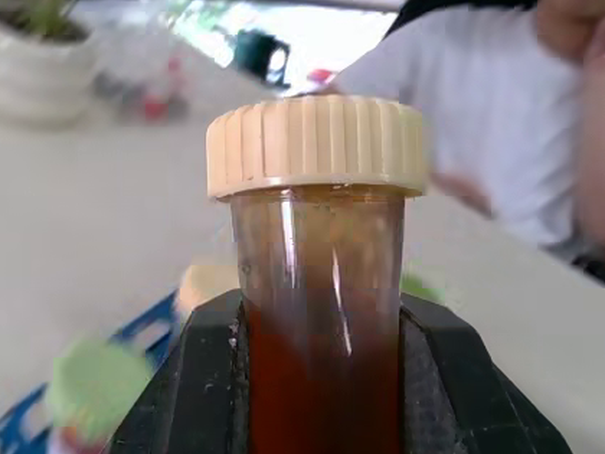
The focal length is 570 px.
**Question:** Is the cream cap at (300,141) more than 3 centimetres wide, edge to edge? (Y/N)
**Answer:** N

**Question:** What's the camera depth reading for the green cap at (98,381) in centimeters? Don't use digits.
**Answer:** nineteen centimetres

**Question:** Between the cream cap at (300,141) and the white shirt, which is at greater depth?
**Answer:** the white shirt

